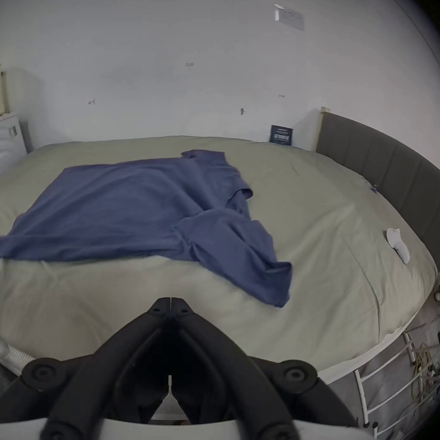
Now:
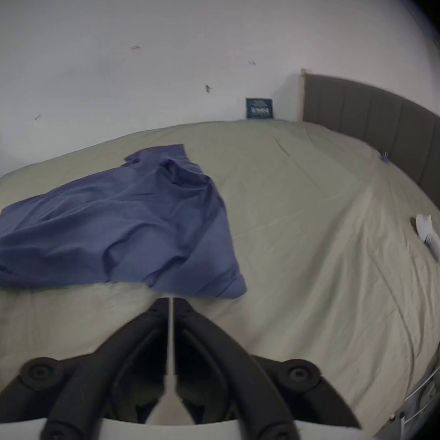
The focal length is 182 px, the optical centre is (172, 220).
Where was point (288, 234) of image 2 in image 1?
[290, 213]
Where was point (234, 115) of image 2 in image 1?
[260, 137]
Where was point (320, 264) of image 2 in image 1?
[308, 230]
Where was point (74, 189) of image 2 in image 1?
[144, 165]
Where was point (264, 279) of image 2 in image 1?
[277, 228]
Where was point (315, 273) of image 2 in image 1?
[305, 233]
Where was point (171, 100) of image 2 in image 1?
[211, 114]
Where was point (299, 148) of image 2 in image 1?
[306, 170]
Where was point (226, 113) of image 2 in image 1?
[253, 135]
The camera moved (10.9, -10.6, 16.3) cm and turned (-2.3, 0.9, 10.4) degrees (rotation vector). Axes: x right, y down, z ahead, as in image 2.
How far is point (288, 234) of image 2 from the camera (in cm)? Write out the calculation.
In image 1: (290, 213)
Lens distortion: too large to triangulate
Depth ≈ 23.4 cm
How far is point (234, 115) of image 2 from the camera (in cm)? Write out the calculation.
In image 1: (260, 137)
Lens distortion: too large to triangulate
Depth ≈ 89.4 cm
